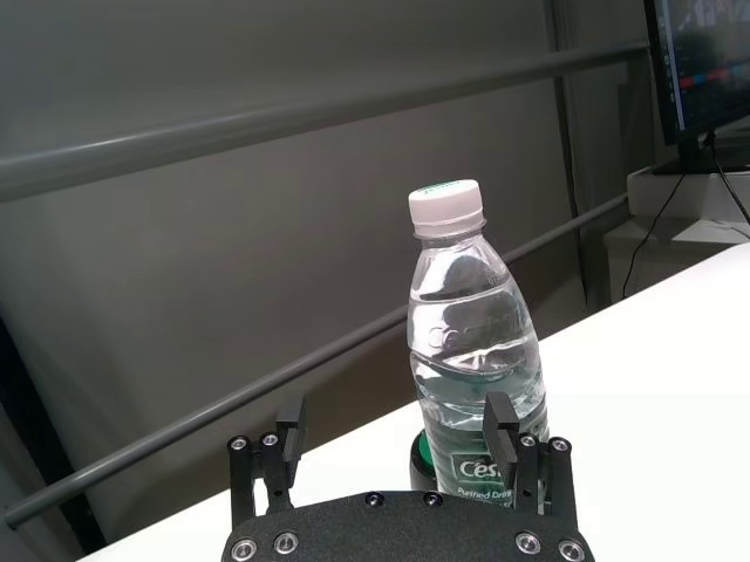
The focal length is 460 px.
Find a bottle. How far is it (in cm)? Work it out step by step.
Location: (472, 336)
Edge pixels: (410, 353), (534, 335)
Apparent span = √((534 - 410)² + (353 - 335)²) = 125 px
True span ≈ 5.8 cm
Distance = focal length × true span / apparent span = 460 × 5.8 / 125 = 21.3 cm
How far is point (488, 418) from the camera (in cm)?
16.5
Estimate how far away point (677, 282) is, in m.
0.562
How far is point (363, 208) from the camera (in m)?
0.917
